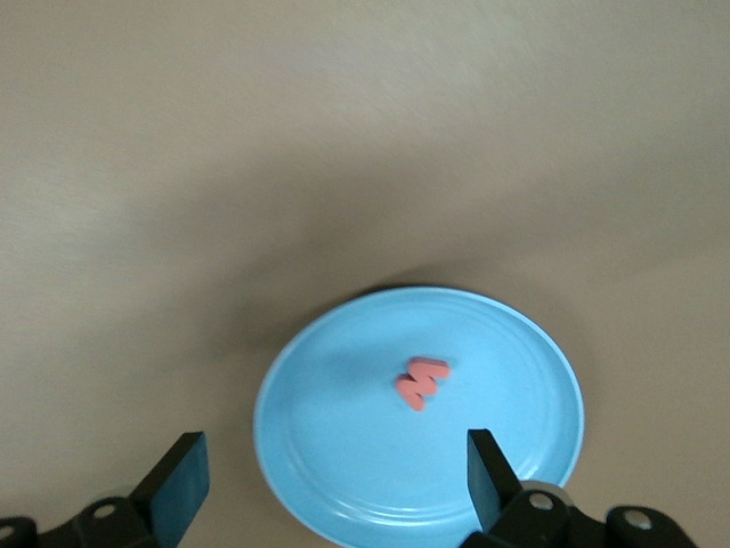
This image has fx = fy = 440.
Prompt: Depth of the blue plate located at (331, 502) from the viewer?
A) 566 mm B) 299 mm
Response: B)

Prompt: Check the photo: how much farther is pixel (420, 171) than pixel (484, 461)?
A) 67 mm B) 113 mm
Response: B)

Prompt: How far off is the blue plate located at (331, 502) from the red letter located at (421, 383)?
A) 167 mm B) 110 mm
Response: B)

